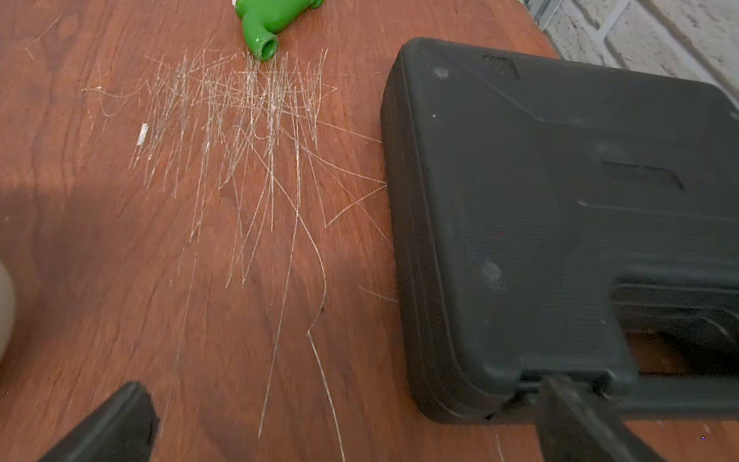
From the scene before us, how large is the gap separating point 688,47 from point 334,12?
0.299 meters

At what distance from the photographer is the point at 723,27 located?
0.308 m

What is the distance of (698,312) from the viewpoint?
0.216 m

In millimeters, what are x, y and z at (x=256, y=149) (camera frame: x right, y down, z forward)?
(-69, -47, 239)

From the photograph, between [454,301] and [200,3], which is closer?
[454,301]

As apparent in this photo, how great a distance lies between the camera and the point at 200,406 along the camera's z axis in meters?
0.172

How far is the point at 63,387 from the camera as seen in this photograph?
6.39 inches

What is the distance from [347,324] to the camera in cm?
20.3

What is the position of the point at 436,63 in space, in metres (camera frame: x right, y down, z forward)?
(0.039, -0.091, 0.227)

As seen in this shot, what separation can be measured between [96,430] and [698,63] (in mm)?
436

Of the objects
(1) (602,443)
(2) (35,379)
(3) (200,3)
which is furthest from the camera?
(3) (200,3)

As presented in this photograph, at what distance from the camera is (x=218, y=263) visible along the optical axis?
0.201 meters

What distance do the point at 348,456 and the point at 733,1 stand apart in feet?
1.292

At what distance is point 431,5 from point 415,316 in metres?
0.309

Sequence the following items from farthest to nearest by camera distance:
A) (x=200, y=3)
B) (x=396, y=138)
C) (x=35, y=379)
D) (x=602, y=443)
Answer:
(x=200, y=3) → (x=396, y=138) → (x=35, y=379) → (x=602, y=443)

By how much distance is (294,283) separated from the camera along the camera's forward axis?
0.677 feet

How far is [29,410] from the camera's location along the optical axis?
156mm

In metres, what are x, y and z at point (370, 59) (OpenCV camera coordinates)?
(0.000, -0.128, 0.310)

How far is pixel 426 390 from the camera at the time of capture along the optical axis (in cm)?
17.8

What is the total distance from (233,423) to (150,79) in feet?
0.655

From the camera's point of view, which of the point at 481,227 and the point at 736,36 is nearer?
the point at 481,227

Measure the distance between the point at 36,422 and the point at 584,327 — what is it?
0.685 ft

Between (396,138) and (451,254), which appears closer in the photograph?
(451,254)
